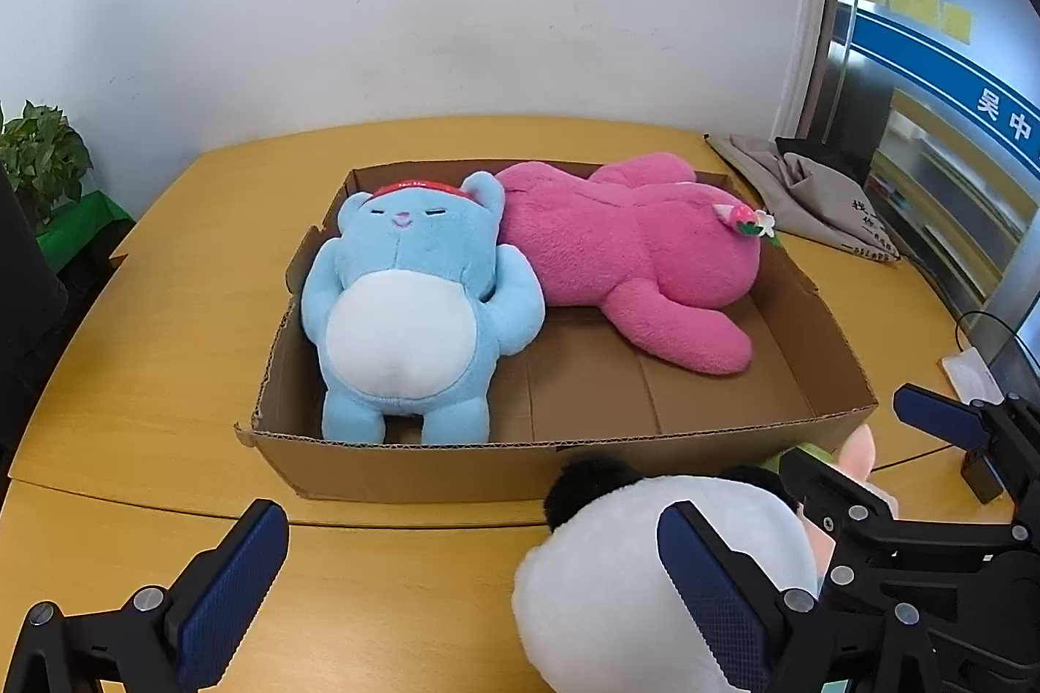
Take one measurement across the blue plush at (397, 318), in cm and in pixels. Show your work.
Actual span ≈ 17.0 cm
Edge pixels: (305, 332), (543, 298)
Span in the image = √((543 - 305)² + (332 - 298)²) = 240 px
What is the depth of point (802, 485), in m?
0.123
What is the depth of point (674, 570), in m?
0.099
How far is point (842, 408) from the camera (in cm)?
28.2
